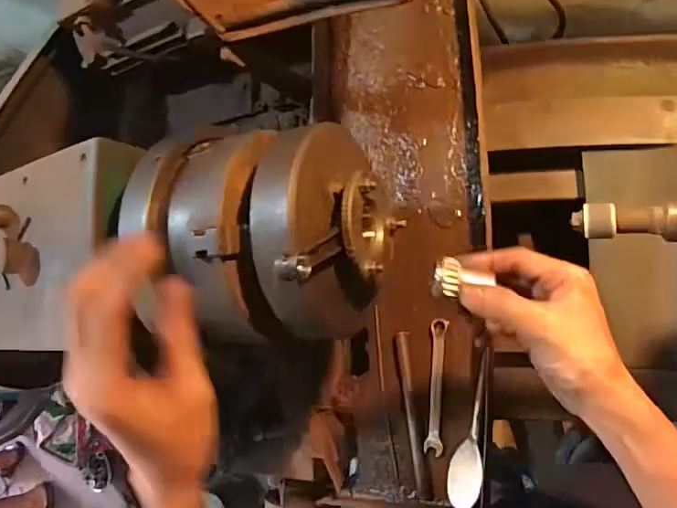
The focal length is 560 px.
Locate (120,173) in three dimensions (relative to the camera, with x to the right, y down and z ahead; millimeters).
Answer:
(-163, -65, 399)

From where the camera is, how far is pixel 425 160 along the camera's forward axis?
0.56 metres

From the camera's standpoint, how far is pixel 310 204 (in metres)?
0.36

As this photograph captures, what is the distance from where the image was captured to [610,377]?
30.9 centimetres

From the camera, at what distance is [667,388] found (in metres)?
0.46

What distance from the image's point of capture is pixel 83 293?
0.844 ft

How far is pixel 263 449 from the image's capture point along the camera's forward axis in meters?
0.61

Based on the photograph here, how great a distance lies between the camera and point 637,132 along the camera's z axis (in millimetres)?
502

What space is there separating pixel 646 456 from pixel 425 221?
323 mm

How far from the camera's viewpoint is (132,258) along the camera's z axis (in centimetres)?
26.1

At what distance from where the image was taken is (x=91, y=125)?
69.7cm

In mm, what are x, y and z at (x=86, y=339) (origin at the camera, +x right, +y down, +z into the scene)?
(-123, 39, 252)

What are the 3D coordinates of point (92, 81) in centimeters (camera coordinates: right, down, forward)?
(-32.5, -24.2, 68.0)

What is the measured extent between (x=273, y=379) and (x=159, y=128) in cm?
37.6
